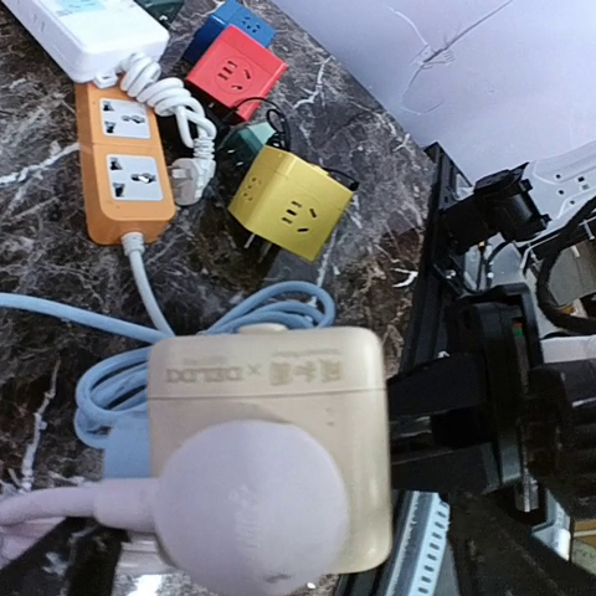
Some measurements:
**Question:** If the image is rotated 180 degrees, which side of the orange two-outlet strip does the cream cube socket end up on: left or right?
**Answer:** left

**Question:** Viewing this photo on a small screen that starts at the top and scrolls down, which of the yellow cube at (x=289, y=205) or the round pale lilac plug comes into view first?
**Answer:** the yellow cube

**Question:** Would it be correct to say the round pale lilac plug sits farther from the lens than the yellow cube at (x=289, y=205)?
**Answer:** no

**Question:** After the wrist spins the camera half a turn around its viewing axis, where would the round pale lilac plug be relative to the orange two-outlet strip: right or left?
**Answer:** left

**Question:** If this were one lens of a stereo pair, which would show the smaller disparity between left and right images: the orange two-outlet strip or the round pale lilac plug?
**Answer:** the orange two-outlet strip

